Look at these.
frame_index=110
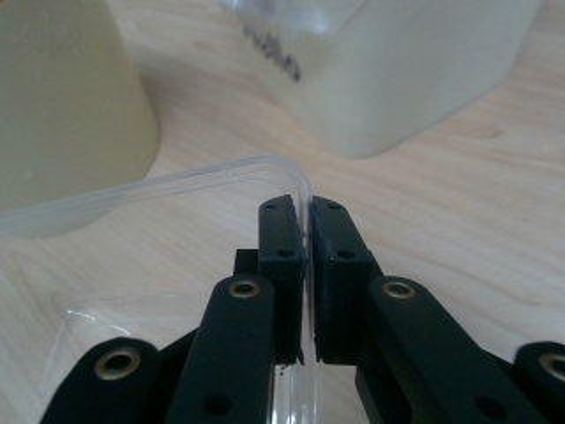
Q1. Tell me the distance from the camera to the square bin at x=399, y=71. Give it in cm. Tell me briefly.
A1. Maybe 19.2 centimetres.

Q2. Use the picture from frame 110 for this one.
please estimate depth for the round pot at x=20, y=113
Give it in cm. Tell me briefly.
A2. About 17.3 centimetres.

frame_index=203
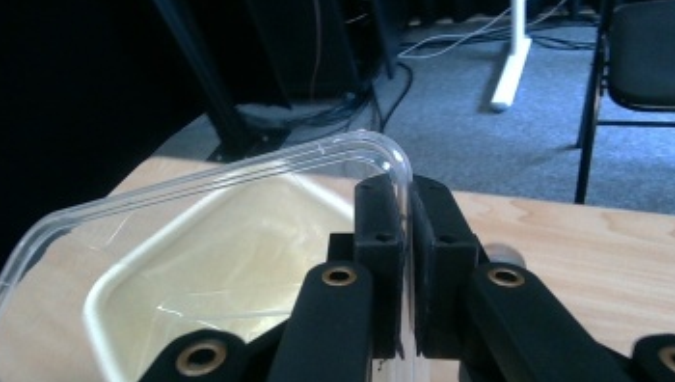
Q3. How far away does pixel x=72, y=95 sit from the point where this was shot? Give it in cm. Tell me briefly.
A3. Looks like 123.0 centimetres.

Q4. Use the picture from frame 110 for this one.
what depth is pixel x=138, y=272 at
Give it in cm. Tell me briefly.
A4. Close to 21.4 centimetres.

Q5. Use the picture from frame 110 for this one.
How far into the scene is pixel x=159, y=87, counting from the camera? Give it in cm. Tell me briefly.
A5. Depth: 31.2 centimetres.

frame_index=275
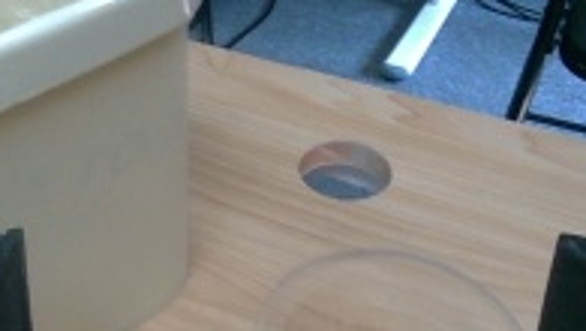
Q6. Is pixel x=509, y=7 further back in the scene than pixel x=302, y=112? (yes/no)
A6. yes

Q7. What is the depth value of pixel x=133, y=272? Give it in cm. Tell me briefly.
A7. Roughly 25.2 centimetres.

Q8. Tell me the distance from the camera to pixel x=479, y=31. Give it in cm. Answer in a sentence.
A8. The camera is 175.9 centimetres from pixel x=479, y=31.

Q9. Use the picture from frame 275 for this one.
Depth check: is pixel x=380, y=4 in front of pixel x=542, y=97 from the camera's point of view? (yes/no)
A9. no

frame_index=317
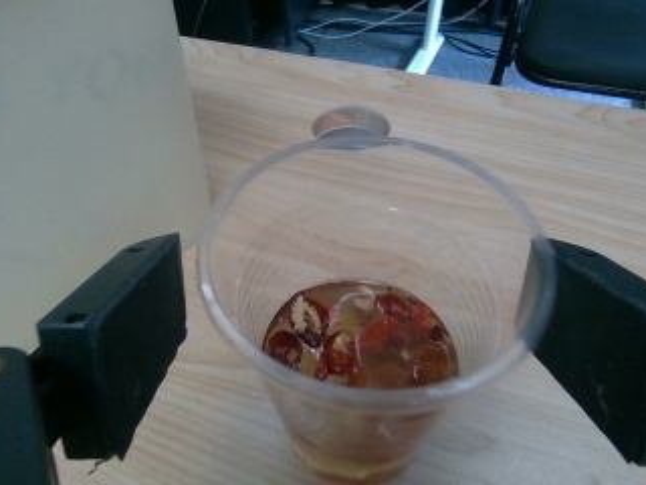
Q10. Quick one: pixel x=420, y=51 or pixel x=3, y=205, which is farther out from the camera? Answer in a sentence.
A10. That would be pixel x=420, y=51.

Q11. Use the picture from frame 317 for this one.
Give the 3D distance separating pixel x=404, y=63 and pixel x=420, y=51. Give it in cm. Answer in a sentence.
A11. They're about 7.1 centimetres apart.

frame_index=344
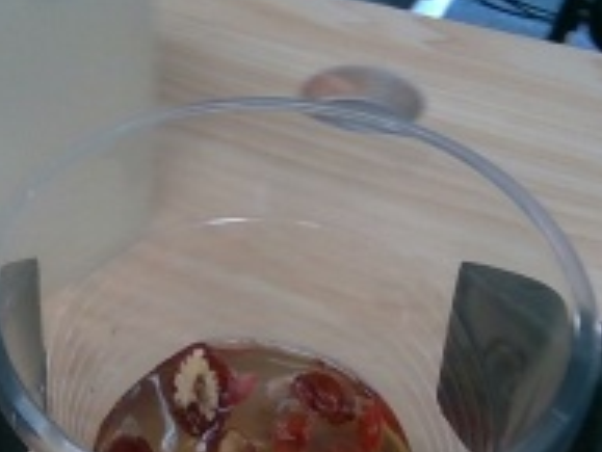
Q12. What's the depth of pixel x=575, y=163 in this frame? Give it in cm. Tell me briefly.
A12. About 27.2 centimetres.

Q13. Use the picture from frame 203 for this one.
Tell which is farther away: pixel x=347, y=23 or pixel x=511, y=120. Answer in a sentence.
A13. Pixel x=347, y=23 sits farther back.

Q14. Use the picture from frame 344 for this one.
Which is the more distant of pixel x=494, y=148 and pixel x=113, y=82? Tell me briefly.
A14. Pixel x=494, y=148.

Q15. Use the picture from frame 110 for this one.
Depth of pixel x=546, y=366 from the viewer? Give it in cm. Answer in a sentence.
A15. The camera is 5.7 centimetres from pixel x=546, y=366.

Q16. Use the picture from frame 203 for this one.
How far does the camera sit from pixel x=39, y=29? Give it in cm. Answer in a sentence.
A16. It's roughly 112.9 centimetres from the lens.

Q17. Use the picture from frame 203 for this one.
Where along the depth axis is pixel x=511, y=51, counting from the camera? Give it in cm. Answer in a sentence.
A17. Its depth is about 164.4 centimetres.

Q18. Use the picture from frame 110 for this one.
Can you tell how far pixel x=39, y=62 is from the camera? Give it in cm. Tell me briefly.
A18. Estimated at 16.9 centimetres.

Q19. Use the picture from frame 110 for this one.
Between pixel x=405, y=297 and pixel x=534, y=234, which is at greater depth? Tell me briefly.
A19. Pixel x=534, y=234, by depth.

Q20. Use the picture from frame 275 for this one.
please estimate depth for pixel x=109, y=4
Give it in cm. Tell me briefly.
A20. Looks like 17.9 centimetres.

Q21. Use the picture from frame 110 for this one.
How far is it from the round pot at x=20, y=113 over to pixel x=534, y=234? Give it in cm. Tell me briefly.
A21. About 25.1 centimetres, straight-line.

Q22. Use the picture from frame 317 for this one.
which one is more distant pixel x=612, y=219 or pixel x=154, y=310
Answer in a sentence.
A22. That's pixel x=612, y=219.

